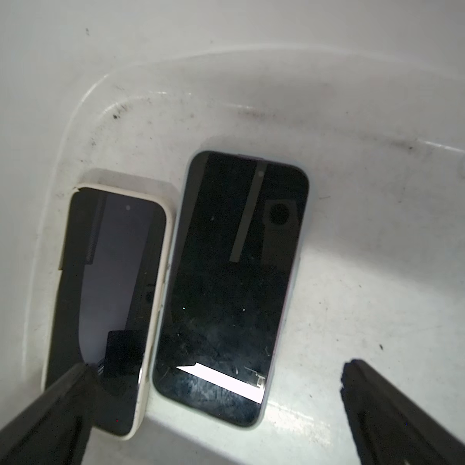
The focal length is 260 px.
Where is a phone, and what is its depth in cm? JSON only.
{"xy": [240, 218], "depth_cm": 15.9}
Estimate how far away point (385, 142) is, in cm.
14.3
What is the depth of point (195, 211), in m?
0.165
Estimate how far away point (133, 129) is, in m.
0.173
